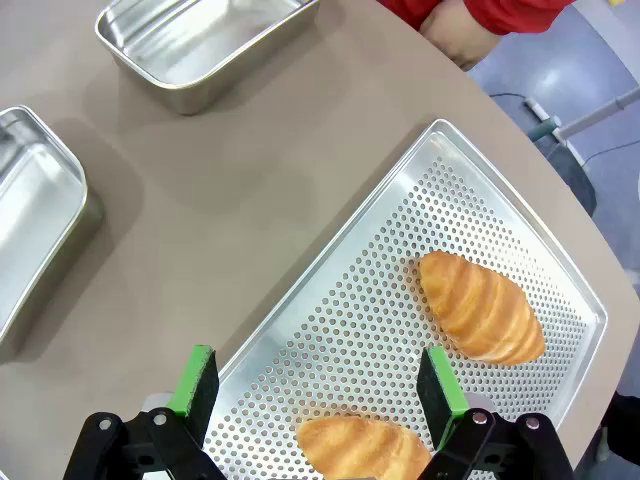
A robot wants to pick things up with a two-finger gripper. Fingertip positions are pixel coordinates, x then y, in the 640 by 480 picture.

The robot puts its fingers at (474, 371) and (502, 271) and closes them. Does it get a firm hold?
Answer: Yes

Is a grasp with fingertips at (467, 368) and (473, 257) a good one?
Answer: Yes

